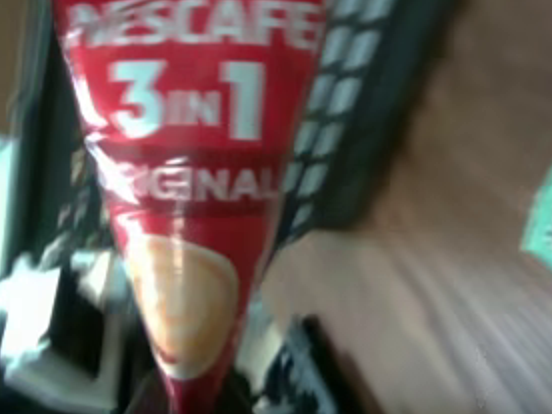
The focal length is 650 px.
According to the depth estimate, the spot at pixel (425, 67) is 0.482 meters from the camera.
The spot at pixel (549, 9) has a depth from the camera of 0.382 meters.
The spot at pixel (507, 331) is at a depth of 0.393 meters.
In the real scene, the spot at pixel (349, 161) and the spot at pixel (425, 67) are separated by 0.090 meters, point to point.
